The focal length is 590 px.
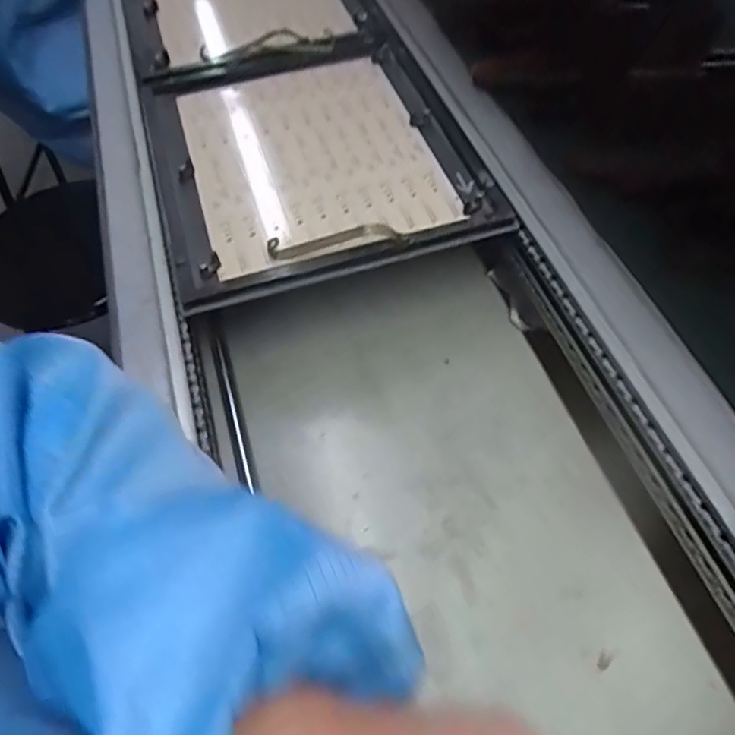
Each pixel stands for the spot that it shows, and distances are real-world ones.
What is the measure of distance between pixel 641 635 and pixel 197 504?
33.6 cm

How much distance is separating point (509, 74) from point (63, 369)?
503mm

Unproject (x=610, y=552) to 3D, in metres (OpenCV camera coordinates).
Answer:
(0.178, 0.135, 0.434)

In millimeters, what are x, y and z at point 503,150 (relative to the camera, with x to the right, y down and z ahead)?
(119, -189, 517)

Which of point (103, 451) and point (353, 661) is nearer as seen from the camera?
point (353, 661)

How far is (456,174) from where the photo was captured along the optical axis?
1.708ft

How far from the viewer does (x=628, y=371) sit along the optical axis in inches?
15.75

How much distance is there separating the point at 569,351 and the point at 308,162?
0.280m

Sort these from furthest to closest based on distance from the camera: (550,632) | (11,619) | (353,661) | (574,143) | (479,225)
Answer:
(574,143) > (479,225) > (550,632) > (11,619) > (353,661)

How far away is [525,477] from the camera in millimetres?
465

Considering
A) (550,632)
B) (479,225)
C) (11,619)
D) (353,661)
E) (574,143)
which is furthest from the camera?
(574,143)

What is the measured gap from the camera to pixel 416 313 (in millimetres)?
556

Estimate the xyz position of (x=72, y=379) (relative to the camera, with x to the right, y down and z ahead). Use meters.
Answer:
(-0.137, 0.005, 0.276)

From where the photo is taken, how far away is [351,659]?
0.654 ft

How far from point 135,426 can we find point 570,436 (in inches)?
13.64

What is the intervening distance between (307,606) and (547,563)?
0.304 metres

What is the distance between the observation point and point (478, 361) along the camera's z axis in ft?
1.756

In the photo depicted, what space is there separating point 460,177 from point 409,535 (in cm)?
30.6

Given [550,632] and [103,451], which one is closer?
[103,451]

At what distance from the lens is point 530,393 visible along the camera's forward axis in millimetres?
509

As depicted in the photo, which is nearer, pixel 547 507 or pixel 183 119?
pixel 547 507

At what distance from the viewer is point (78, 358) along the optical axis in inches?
11.00

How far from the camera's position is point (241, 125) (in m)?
0.561
